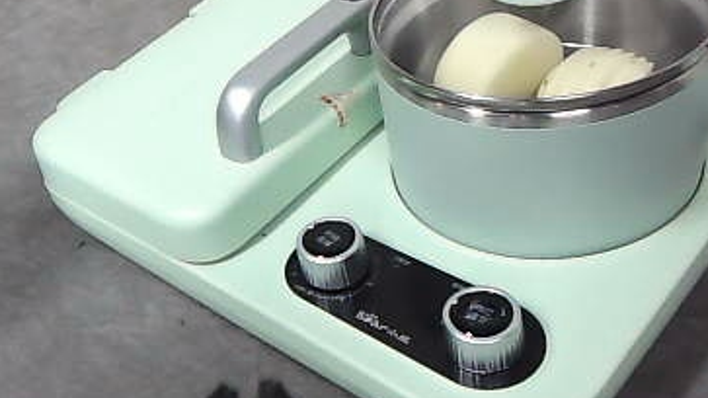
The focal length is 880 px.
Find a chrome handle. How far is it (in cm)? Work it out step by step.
Position in the image: (338, 18)
Opposite edges: (219, 142), (367, 1)
Size in the image = √((367 − 219)² + (142 − 1)²) = 204 px
Actual size ≈ 11.6 cm
Distance = focal length × actual size / size in the image = 880 × 11.6 / 204 = 50.0 cm
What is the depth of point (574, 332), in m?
0.379
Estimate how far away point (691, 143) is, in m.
0.389
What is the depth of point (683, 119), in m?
0.375
